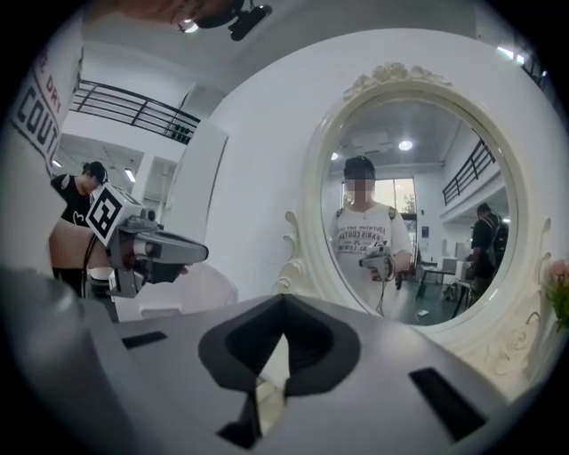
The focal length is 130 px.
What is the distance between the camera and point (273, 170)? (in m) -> 0.49 metres.
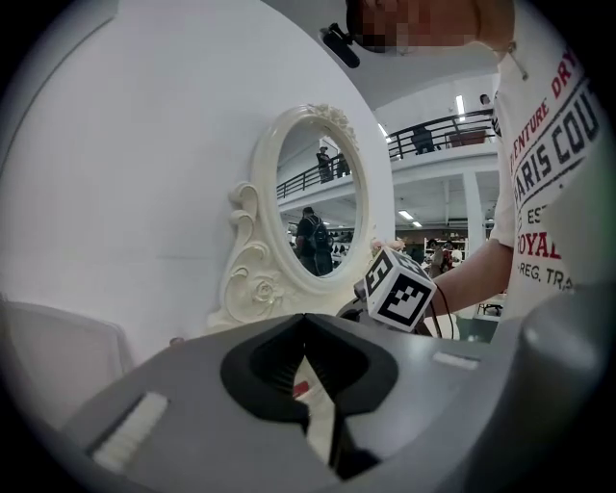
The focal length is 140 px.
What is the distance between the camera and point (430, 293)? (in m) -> 0.13 metres.
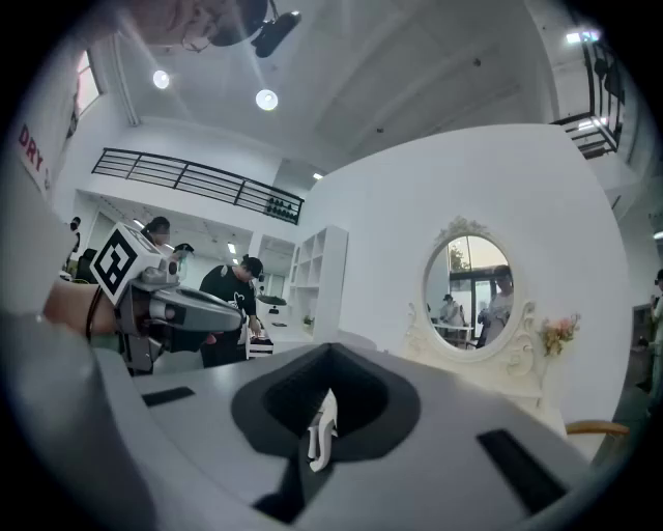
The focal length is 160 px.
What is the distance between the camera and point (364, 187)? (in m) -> 1.67 metres.
